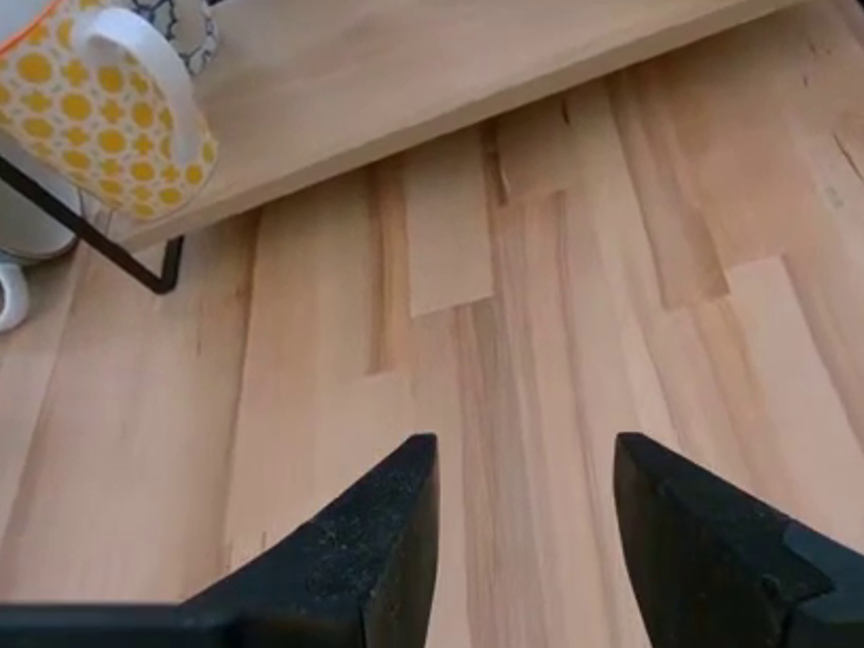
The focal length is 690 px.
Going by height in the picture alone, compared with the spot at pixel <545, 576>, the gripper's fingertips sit higher.
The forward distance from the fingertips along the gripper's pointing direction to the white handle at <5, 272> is 312mm.
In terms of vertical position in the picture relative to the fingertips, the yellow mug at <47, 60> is further up.
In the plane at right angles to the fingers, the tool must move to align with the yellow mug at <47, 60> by 180mm left and 65mm up.
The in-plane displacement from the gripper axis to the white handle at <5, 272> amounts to 298mm left and 53mm down.
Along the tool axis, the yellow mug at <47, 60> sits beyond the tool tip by 199mm.
